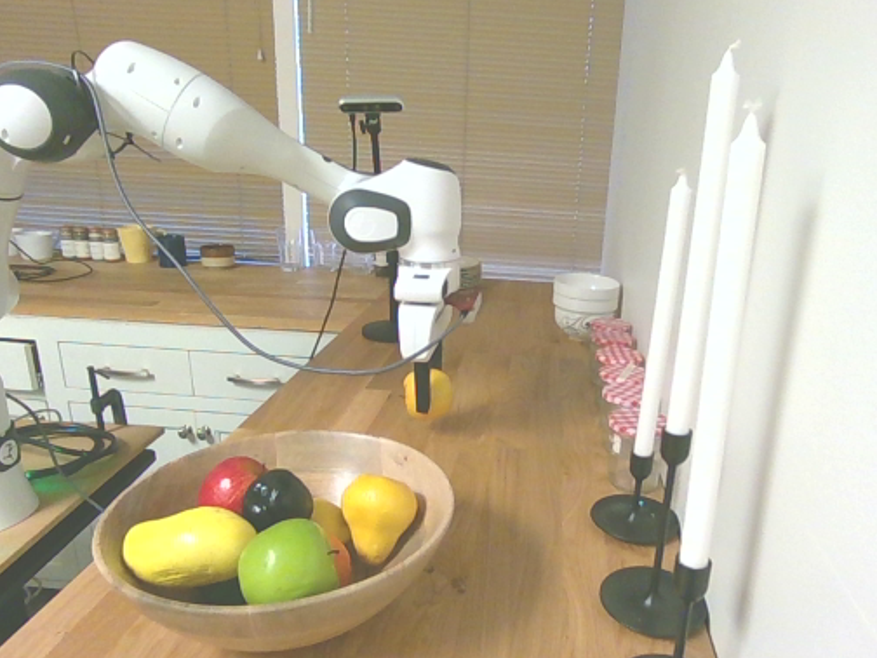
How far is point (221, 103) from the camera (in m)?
0.835
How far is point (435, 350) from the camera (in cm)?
103.9
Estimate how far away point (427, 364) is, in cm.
95.7
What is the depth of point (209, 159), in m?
0.858
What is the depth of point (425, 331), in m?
0.892
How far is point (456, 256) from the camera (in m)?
0.938
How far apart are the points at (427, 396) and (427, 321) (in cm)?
14.0
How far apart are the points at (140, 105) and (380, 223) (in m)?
0.310
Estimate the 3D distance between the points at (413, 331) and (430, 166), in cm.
21.5
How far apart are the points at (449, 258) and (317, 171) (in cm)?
23.7
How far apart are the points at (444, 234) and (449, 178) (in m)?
0.072
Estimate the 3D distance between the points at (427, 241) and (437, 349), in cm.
19.1
